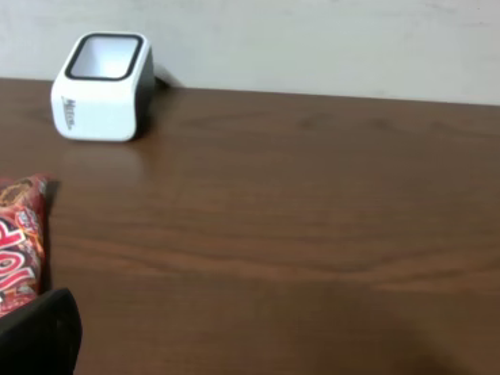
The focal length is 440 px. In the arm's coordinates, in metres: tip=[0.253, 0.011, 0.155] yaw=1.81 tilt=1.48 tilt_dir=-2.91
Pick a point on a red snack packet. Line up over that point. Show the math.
Red snack packet: pixel (7, 253)
Spot straight below the gripper: below the picture
Gap right in the picture: about -0.193 m
Gap up in the picture: about 0.166 m
Picture right, in the arm's axes = (cos(yaw), sin(yaw)) = (cos(1.81), sin(1.81)) = (-0.237, 0.972)
Picture up, in the arm's axes = (-sin(yaw), cos(yaw)) = (-0.972, -0.237)
Move = gap right * picture right + gap up * picture up = -0.193 * (-0.237, 0.972) + 0.166 * (-0.972, -0.237) = (-0.116, -0.227) m
Target = tip + move = (0.253, 0.011) + (-0.116, -0.227) = (0.137, -0.216) m
Distance to move = sqrt((-0.116)^2 + (-0.227)^2) = 0.255 m
Lined up before the move (within 0.02 m)? 0.255 >= 0.02, so no
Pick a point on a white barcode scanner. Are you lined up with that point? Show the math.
White barcode scanner: pixel (103, 83)
Spot straight below the gripper: below the picture
Gap right in the picture: about -0.194 m
Gap up in the picture: about 0.373 m
Picture right, in the arm's axes = (cos(yaw), sin(yaw)) = (cos(1.81), sin(1.81)) = (-0.237, 0.972)
Picture up, in the arm's axes = (-sin(yaw), cos(yaw)) = (-0.972, -0.237)
Move = gap right * picture right + gap up * picture up = -0.194 * (-0.237, 0.972) + 0.373 * (-0.972, -0.237) = (-0.317, -0.277) m
Target = tip + move = (0.253, 0.011) + (-0.317, -0.277) = (-0.064, -0.266) m
Distance to move = sqrt((-0.317)^2 + (-0.277)^2) = 0.421 m
Lined up (within 0.02 m)? 0.421 >= 0.02, so no
